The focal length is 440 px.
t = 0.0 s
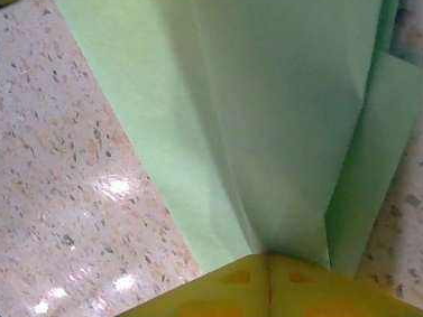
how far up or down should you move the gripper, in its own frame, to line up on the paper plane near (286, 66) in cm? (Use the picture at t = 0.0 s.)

Up 4.7 centimetres.

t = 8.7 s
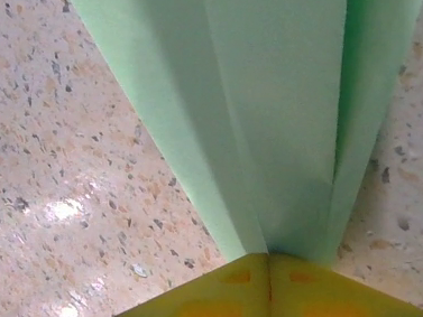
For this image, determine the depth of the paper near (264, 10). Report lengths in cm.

~7.0 centimetres.

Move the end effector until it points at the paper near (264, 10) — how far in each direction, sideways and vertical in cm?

Left 0.2 centimetres, up 5.6 centimetres.

